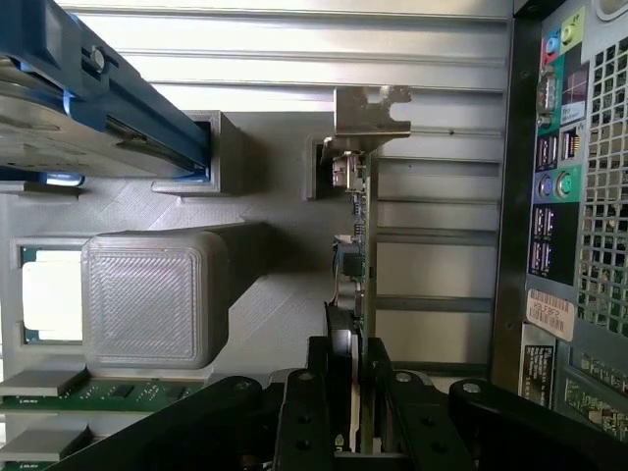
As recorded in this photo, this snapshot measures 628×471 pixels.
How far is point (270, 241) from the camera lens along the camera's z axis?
0.718 feet

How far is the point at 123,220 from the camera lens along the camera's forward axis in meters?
0.220

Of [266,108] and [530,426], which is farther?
[266,108]

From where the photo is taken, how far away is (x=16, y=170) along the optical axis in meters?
0.195

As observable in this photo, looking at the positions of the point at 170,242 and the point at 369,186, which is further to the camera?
the point at 369,186

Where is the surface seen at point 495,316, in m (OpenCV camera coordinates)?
(0.100, 0.042, 0.211)

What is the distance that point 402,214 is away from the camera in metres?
0.224

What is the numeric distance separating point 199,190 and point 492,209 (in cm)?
16.2

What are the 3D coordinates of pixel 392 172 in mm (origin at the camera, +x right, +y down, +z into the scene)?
(45, -39, 222)

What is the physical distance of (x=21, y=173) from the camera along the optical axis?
199 mm

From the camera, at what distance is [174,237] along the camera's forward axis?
0.081 m

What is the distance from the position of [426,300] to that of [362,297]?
0.306 feet

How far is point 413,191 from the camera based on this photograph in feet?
0.730

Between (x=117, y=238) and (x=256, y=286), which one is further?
(x=256, y=286)

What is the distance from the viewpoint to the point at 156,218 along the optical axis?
0.219m

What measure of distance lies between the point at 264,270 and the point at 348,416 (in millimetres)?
105

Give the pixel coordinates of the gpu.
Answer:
(357, 245)

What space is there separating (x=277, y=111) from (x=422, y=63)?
0.285ft
